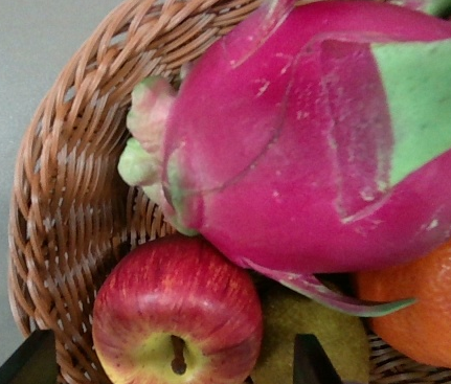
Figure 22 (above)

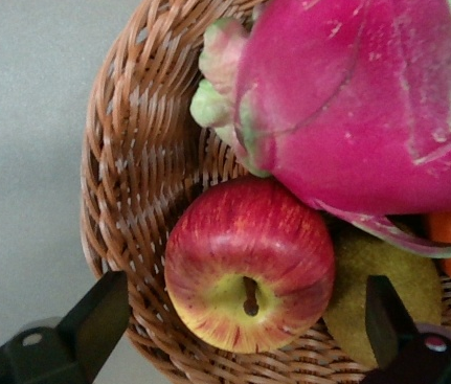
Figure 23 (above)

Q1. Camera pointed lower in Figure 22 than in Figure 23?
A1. no

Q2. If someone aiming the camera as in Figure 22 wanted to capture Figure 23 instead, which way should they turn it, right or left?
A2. left

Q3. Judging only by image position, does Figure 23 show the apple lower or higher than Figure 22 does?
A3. higher

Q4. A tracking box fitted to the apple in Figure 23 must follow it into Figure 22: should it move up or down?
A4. down

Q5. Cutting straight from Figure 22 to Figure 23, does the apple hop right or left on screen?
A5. right

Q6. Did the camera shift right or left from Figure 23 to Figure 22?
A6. right

